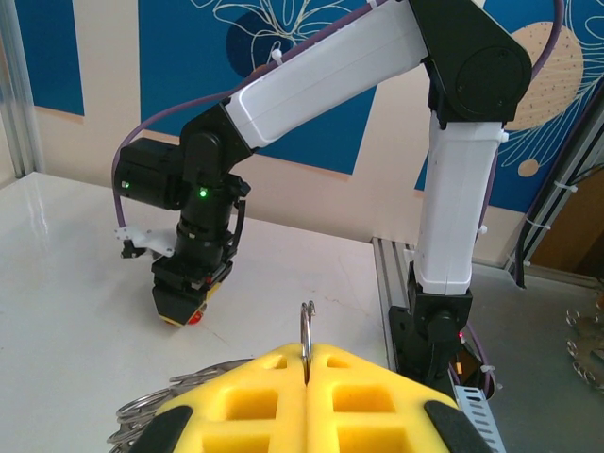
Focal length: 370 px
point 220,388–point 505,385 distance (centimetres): 56
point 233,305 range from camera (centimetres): 54
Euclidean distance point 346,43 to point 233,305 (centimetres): 38
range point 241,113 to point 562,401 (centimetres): 56
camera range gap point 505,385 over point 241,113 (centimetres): 17
